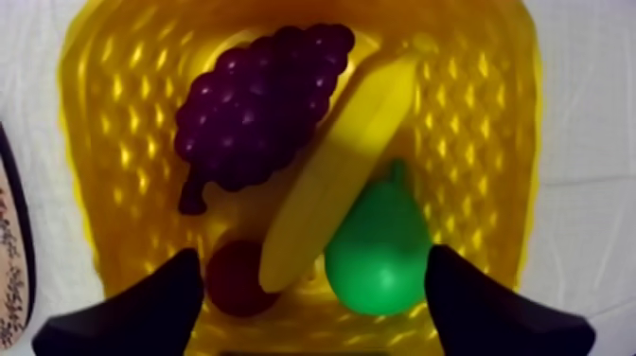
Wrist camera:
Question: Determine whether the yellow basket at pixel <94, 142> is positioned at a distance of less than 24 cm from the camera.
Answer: yes

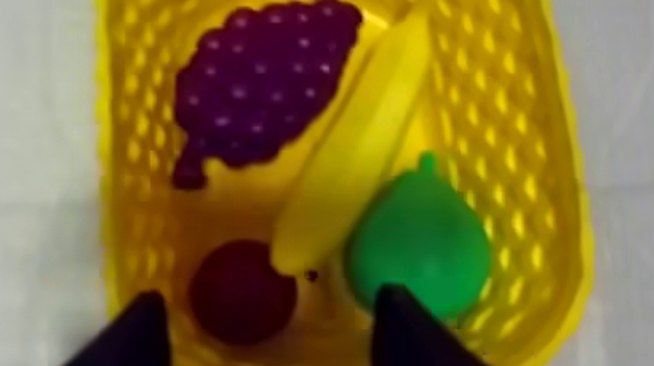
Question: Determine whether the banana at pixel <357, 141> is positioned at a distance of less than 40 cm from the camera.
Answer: yes

